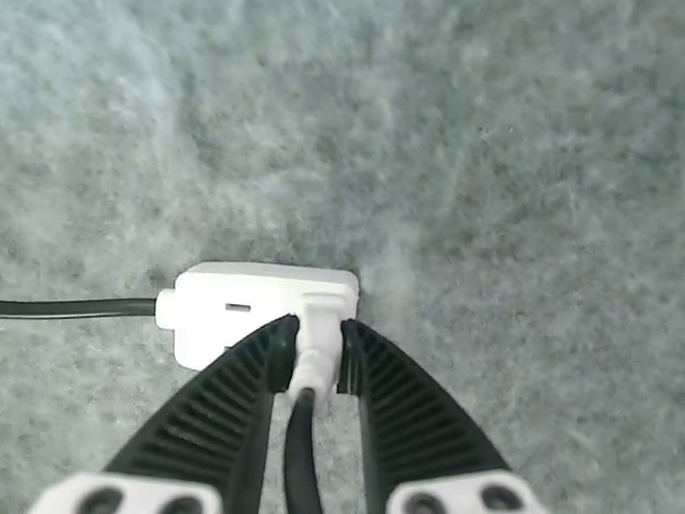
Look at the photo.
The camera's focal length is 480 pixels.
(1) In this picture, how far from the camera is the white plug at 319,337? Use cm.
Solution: 12.0 cm
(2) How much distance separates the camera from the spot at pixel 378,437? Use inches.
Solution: 3.5 in
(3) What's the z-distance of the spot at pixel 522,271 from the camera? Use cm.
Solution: 13.9 cm
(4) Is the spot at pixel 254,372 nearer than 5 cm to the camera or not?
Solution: no
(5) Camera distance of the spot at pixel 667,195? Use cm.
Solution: 12.9 cm
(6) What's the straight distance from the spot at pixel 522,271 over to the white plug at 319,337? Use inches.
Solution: 2.5 in
